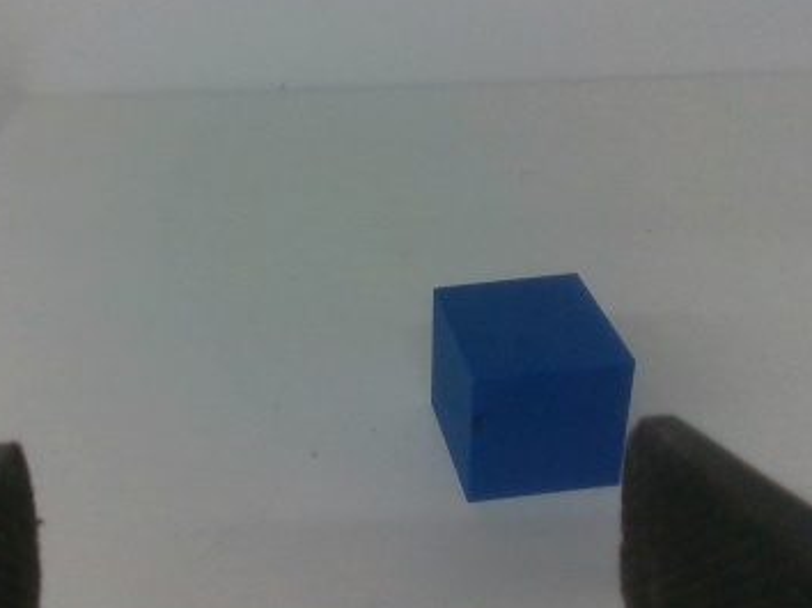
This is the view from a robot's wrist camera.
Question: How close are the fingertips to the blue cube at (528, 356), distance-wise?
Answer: 20.4cm.

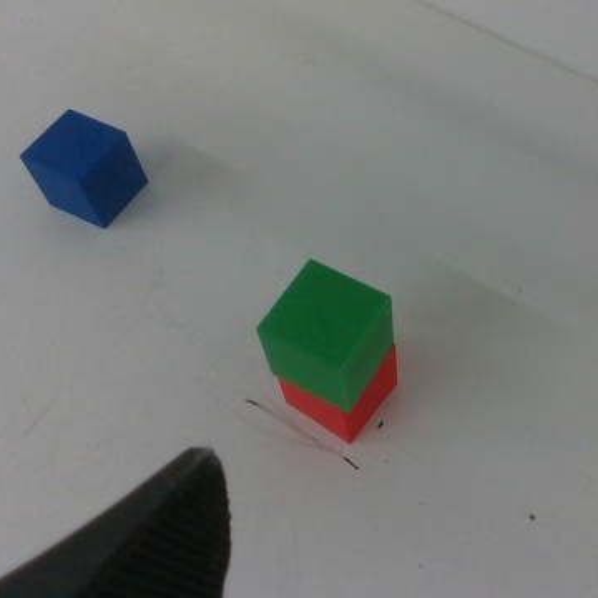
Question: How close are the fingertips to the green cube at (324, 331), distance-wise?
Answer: 26.6cm.

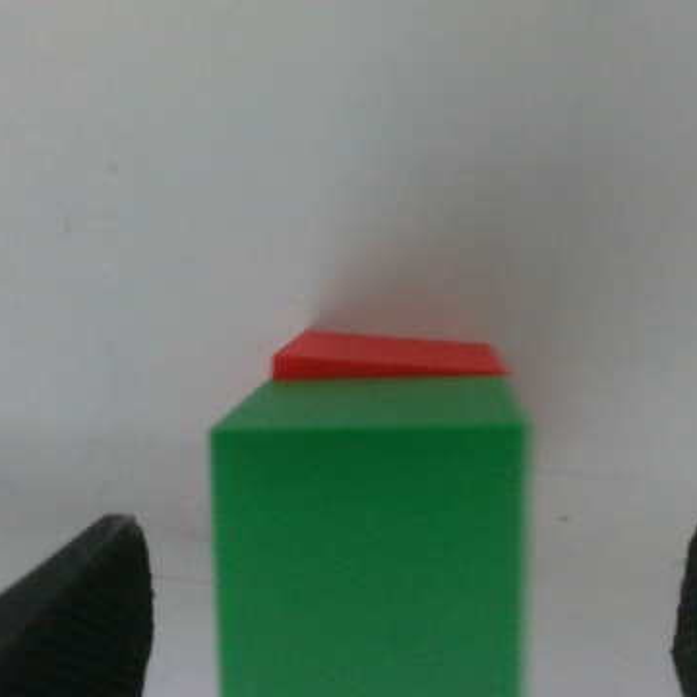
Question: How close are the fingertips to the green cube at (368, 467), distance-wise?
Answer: 2.1cm.

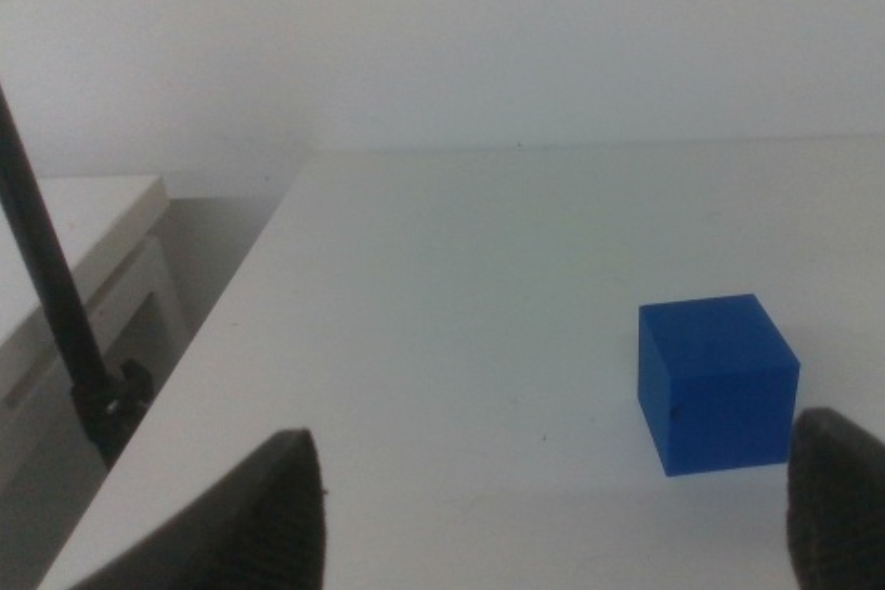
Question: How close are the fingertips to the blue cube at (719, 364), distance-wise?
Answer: 20.1cm.

